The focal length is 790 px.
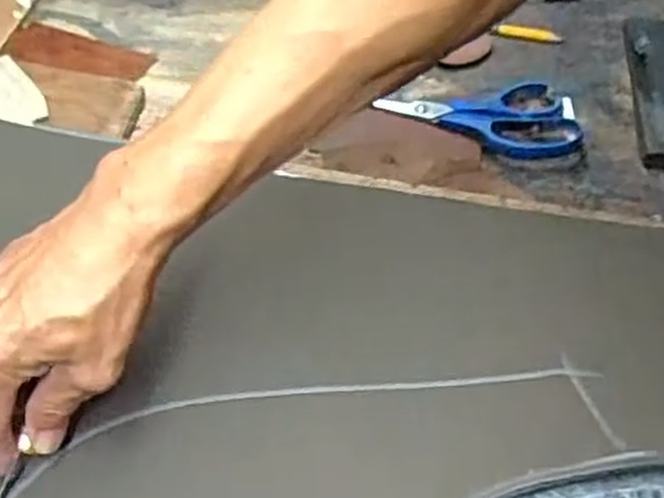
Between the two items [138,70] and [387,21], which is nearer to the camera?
[387,21]

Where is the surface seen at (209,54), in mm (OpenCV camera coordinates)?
(-98, -155, 621)

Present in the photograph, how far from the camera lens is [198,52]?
0.621 metres

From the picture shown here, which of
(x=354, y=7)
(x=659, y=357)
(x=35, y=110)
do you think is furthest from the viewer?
(x=35, y=110)

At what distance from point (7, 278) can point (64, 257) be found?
0.032 meters

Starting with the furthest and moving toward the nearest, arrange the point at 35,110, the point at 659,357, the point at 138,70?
1. the point at 138,70
2. the point at 35,110
3. the point at 659,357

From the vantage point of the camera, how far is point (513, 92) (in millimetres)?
580

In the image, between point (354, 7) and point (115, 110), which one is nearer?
point (354, 7)

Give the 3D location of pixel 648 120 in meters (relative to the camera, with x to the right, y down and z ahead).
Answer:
(0.220, -0.090, 0.562)

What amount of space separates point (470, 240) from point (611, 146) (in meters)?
0.141

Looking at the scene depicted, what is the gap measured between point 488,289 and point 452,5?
0.691 feet

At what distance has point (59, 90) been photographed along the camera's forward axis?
56.4 centimetres

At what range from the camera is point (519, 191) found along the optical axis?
533 mm

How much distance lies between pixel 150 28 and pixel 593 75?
13.90 inches

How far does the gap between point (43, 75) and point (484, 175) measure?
32.9cm

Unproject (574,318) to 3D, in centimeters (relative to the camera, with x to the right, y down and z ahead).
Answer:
(14.7, 4.2, 49.4)

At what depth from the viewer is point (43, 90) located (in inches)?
22.12

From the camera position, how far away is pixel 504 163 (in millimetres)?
553

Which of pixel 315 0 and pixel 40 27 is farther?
pixel 40 27

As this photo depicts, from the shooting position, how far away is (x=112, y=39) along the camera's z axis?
637 millimetres

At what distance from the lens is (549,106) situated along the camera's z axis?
581 millimetres

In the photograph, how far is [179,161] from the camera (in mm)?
340
